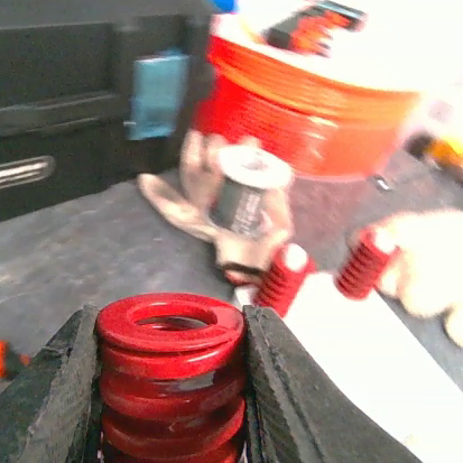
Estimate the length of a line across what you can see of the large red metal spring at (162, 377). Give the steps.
True size ≈ 2.8 cm
Opposite edges: (100, 377), (244, 377)
Apparent size = 244 − 100 = 144 px
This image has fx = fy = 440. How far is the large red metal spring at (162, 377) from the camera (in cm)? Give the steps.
Distance = focal length × true size ÷ apparent size = 440 × 2.8 ÷ 144 = 8.6 cm
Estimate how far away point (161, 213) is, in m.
0.41
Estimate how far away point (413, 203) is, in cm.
51.5
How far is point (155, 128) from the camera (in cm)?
38.6
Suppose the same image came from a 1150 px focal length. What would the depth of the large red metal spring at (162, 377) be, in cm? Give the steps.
Distance = focal length × true size ÷ apparent size = 1150 × 2.8 ÷ 144 = 22.4 cm
